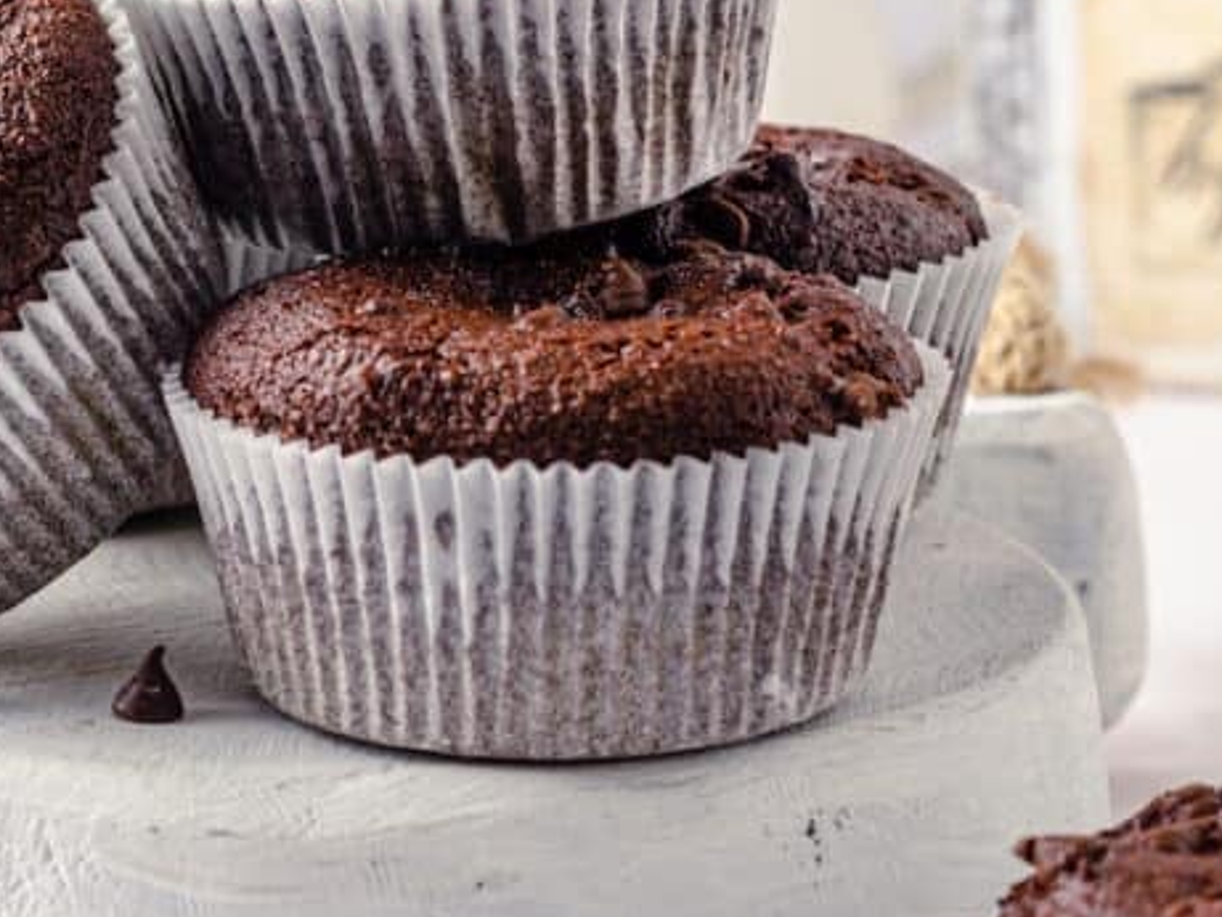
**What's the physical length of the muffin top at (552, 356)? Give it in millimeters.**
around 68 mm

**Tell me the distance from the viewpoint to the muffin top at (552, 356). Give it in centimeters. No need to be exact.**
around 53 cm

